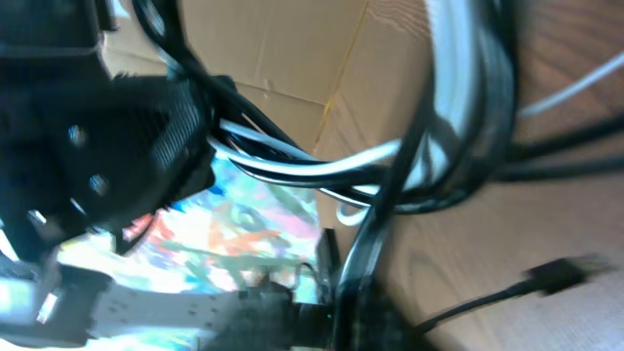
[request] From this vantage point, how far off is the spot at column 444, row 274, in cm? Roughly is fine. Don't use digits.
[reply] Thirty-two centimetres
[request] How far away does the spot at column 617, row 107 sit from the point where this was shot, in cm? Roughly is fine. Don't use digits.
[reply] Twenty centimetres
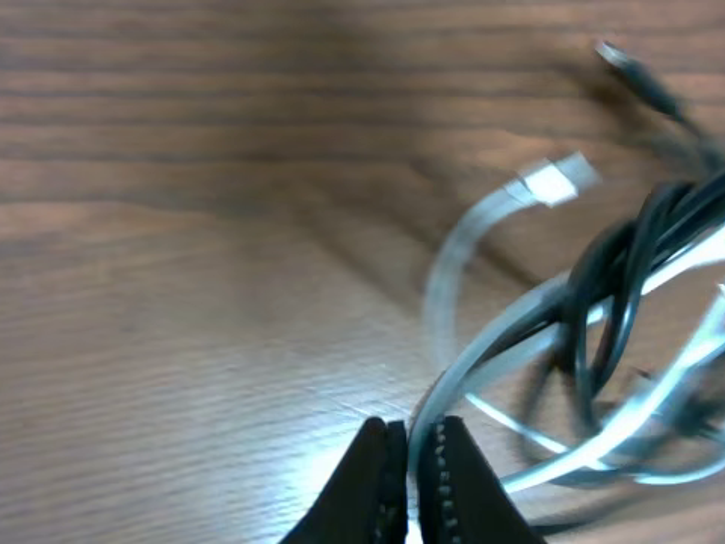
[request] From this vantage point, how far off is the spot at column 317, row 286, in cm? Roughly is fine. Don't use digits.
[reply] Twenty centimetres
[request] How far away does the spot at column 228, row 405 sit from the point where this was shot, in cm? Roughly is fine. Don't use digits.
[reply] Nineteen centimetres
